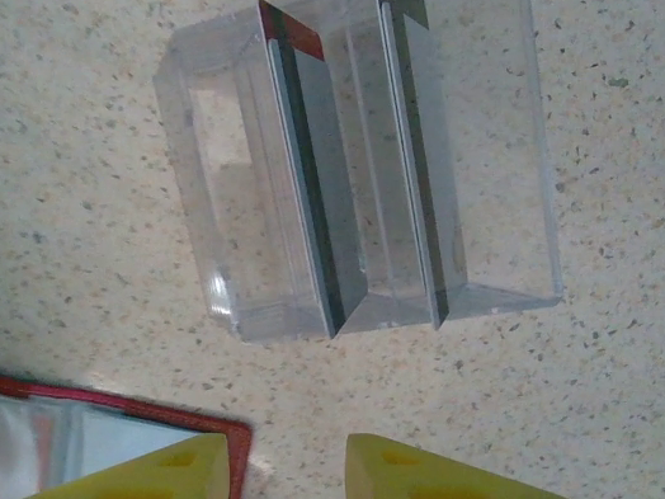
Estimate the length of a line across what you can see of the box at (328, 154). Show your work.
True size: about 14.8 cm
Edge pixels: (176, 173), (544, 128)
Apparent size = sqrt((544 - 176)^2 + (173 - 128)^2) = 371 px
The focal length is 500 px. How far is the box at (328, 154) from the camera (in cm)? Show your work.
Depth = focal length * true size / apparent size = 500 * 14.8 / 371 = 19.9 cm
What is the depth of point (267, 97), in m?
0.197
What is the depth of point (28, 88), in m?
0.200
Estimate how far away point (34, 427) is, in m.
0.217
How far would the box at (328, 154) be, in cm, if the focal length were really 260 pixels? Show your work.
Depth = focal length * true size / apparent size = 260 * 14.8 / 371 = 10.4 cm
